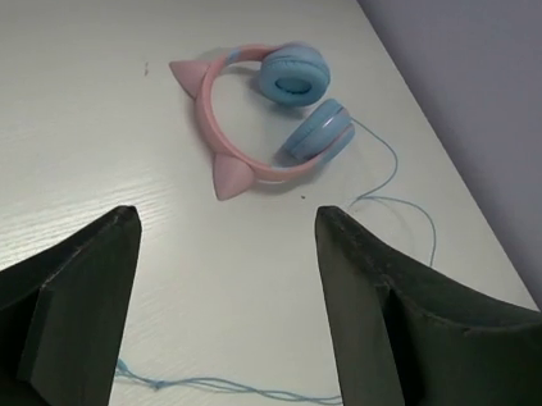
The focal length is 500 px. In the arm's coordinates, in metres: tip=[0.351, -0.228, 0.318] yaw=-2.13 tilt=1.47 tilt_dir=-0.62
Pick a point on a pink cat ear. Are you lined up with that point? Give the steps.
Pink cat ear: at (187, 72)
Where the gripper would land if it went straight down: (34, 370)
Offset right in the image ≈ 0.098 m
Offset up in the image ≈ 0.327 m
Image right, in the arm's axes = (cos(yaw), sin(yaw)) = (cos(-2.13), sin(-2.13)) = (-0.531, -0.848)
Image up, in the arm's axes = (-sin(yaw), cos(yaw)) = (0.848, -0.531)
Move = offset right × image right + offset up × image up = 0.098 × (-0.531, -0.848) + 0.327 × (0.848, -0.531) = (0.225, -0.257) m
New position = tip + move = (0.351, -0.228) + (0.225, -0.257) = (0.576, -0.485) m
Length of the move = √(0.225² + (-0.257)²) = 0.342 m
Lined up (within 0.02 m)? 0.342 ≥ 0.02, so no
